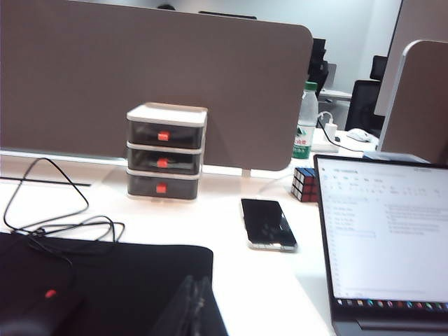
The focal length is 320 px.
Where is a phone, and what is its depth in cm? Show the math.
Pixel: (268, 223)
Opposite edges: (244, 225), (289, 225)
Size in the image = 289 - 244 = 45 px
Actual size ≈ 7.4 cm
Distance = focal length × actual size / size in the image = 320 × 7.4 / 45 = 52.6 cm
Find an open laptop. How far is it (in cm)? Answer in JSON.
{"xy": [385, 245], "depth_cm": 34.1}
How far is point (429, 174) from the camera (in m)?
0.388
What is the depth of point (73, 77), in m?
0.680
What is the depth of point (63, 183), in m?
0.604
